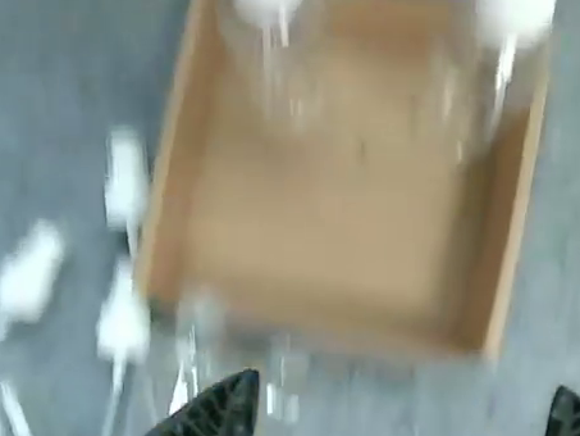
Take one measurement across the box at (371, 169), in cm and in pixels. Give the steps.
Physical size ≈ 15.1 cm
Edges: (164, 131), (528, 198)
Size in the image = √((528 - 164)² + (198 - 131)²) = 370 px
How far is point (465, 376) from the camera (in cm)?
27.1
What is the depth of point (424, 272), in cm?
27.0
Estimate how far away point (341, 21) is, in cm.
27.4
